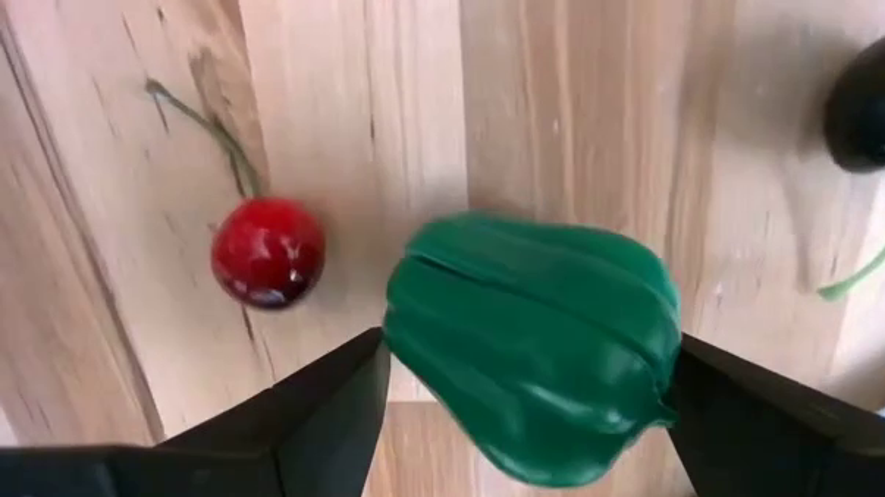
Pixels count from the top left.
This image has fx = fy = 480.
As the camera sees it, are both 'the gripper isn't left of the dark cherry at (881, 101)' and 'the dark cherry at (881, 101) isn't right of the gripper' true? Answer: no
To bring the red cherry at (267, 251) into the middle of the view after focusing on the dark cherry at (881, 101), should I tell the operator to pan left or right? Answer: left
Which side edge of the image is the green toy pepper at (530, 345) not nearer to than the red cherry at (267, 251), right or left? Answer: left
